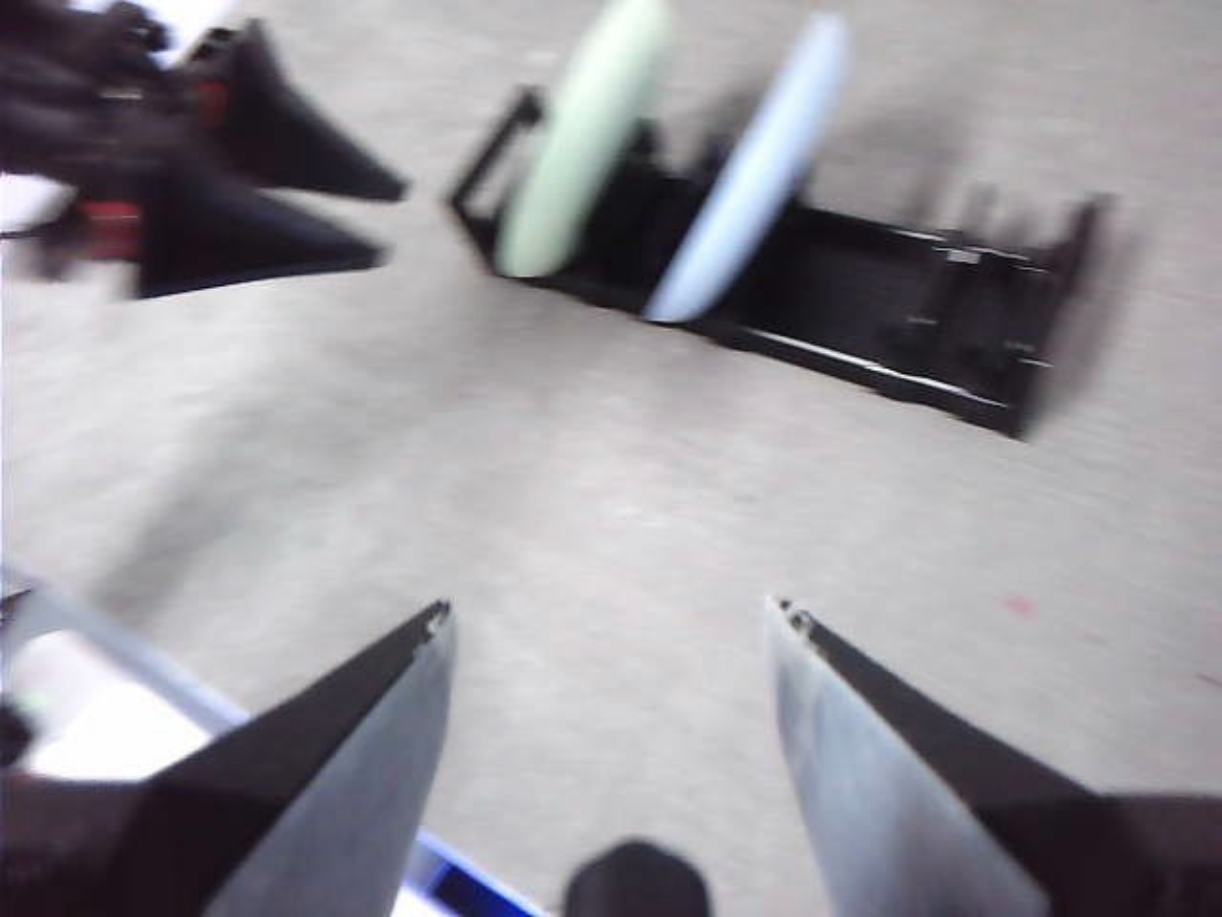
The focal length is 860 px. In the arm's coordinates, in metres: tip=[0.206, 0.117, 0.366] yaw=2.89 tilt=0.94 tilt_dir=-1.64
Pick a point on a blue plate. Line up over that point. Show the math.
Blue plate: at (755, 161)
Where the gripper would land: (783, 870)
Offset right in the image ≈ 0.023 m, after correcting for the viewing angle (in raw pixels, the point is left of the landing spot)
Offset up in the image ≈ 0.295 m
Image right, in the arm's axes = (cos(yaw), sin(yaw)) = (cos(2.89), sin(2.89)) = (-0.969, 0.249)
Image up, in the arm's axes = (-sin(yaw), cos(yaw)) = (-0.249, -0.969)
Move = offset right × image right + offset up × image up = 0.023 × (-0.969, 0.249) + 0.295 × (-0.249, -0.969) = (-0.096, -0.280) m
Target = tip + move = (0.206, 0.117) + (-0.096, -0.280) = (0.110, -0.163) m
Distance to move = √((-0.096)² + (-0.280)²) = 0.296 m
Lined up before the move (within 0.02 m)? 0.296 ≥ 0.02, so no
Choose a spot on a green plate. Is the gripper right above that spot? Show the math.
Green plate: at (583, 134)
Where the gripper would land: (783, 870)
Offset right in the image ≈ -0.068 m
Offset up in the image ≈ 0.347 m
Image right, in the arm's axes = (cos(yaw), sin(yaw)) = (cos(2.89), sin(2.89)) = (-0.969, 0.249)
Image up, in the arm's axes = (-sin(yaw), cos(yaw)) = (-0.249, -0.969)
Move = offset right × image right + offset up × image up = -0.068 × (-0.969, 0.249) + 0.347 × (-0.249, -0.969) = (-0.021, -0.353) m
Target = tip + move = (0.206, 0.117) + (-0.021, -0.353) = (0.185, -0.236) m
Distance to move = √((-0.021)² + (-0.353)²) = 0.354 m
Lined up (within 0.02 m)? 0.354 ≥ 0.02, so no
